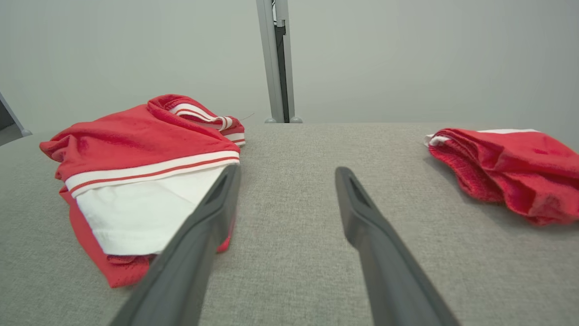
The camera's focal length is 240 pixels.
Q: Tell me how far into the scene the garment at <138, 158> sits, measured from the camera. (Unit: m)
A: 0.235 metres
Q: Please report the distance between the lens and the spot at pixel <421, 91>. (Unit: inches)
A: 24.4 inches
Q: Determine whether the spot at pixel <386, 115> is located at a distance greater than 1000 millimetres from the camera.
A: no
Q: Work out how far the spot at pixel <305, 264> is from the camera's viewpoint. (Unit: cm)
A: 18.3 centimetres
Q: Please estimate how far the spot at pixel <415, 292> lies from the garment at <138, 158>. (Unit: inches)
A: 10.0 inches
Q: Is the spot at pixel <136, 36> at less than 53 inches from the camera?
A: yes
